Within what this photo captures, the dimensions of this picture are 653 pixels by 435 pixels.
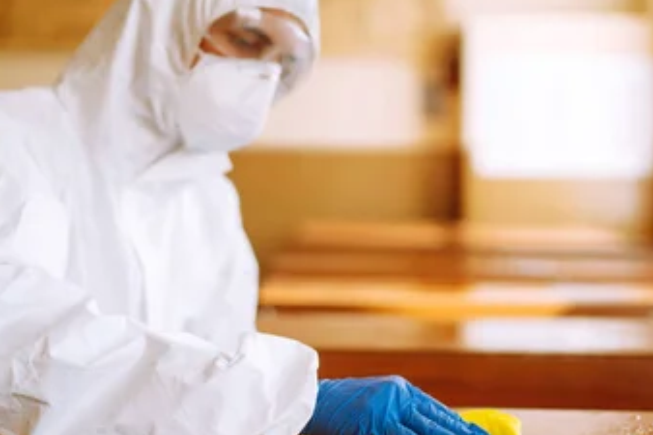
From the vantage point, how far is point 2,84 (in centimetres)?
624

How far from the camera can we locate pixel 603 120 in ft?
19.5

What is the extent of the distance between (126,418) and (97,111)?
78 cm

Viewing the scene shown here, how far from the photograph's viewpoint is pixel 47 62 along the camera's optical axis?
6.26 metres

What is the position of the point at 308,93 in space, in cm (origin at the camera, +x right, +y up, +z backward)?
(-9, 58, -615)

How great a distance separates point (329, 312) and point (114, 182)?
0.75m

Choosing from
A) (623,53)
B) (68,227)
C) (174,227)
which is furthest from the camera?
(623,53)

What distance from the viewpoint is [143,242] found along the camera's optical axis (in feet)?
6.42

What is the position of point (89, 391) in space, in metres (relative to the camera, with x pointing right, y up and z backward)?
(-0.22, -0.16, -1.22)

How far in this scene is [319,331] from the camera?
2104mm

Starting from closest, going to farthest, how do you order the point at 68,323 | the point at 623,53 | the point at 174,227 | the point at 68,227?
the point at 68,323 < the point at 68,227 < the point at 174,227 < the point at 623,53

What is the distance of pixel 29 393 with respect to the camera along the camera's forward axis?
48.0 inches

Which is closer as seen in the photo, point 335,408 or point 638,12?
point 335,408

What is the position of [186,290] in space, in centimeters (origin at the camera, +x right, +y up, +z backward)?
(-22, -12, -204)

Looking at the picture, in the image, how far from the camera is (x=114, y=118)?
1.89m

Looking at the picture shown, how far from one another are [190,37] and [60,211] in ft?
1.49

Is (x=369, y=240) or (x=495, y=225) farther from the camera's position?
(x=495, y=225)

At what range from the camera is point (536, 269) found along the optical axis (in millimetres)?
3434

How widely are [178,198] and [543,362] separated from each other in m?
0.63

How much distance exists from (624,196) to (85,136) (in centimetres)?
448

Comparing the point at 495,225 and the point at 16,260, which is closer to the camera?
the point at 16,260

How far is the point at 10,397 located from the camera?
1227 mm

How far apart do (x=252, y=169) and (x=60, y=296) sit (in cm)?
490
